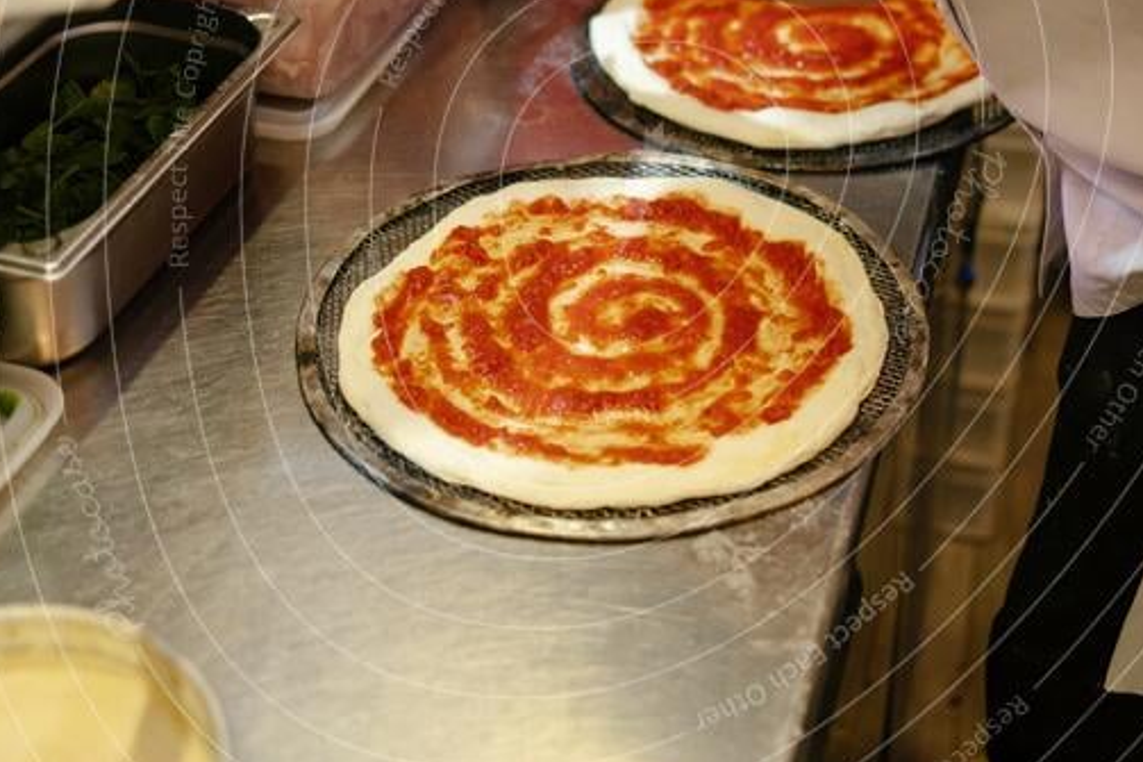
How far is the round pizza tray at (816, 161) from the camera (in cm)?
125.5
